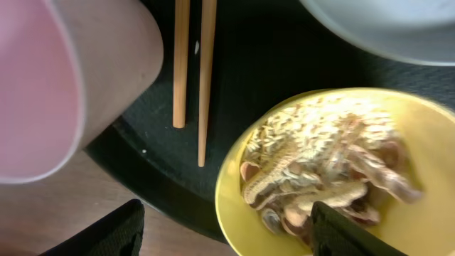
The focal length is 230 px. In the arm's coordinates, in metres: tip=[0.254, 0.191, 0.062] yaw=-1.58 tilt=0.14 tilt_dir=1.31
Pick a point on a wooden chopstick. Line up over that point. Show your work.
Wooden chopstick: pixel (206, 28)
Spot straight below the gripper: (239, 139)
Offset right in the picture ≈ -0.021 m
Offset up in the picture ≈ 0.070 m
Picture right, in the arm's axes = (cos(yaw), sin(yaw)) = (cos(-1.58), sin(-1.58)) = (-0.009, -1.000)
Picture up, in the arm's axes = (-sin(yaw), cos(yaw)) = (1.000, -0.009)
Move = offset right · picture right + offset up · picture up = -0.021 · (-0.009, -1.000) + 0.070 · (1.000, -0.009) = (0.070, 0.020) m
Goal = tip + move = (0.254, 0.191) + (0.070, 0.020) = (0.324, 0.211) m
Length of the move = √(0.070² + 0.020²) = 0.073 m
Lined up to begin with (within 0.02 m)? 0.073 ≥ 0.02, so no
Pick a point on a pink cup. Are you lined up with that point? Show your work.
Pink cup: pixel (81, 45)
Spot straight below the gripper: (239, 139)
Offset right in the picture ≈ -0.039 m
Offset up in the picture ≈ 0.065 m
Picture right, in the arm's axes = (cos(yaw), sin(yaw)) = (cos(-1.58), sin(-1.58)) = (-0.009, -1.000)
Picture up, in the arm's axes = (-sin(yaw), cos(yaw)) = (1.000, -0.009)
Move = offset right · picture right + offset up · picture up = -0.039 · (-0.009, -1.000) + 0.065 · (1.000, -0.009) = (0.065, 0.038) m
Goal = tip + move = (0.254, 0.191) + (0.065, 0.038) = (0.319, 0.229) m
Length of the move = √(0.065² + 0.038²) = 0.075 m
Lined up (within 0.02 m)? 0.075 ≥ 0.02, so no
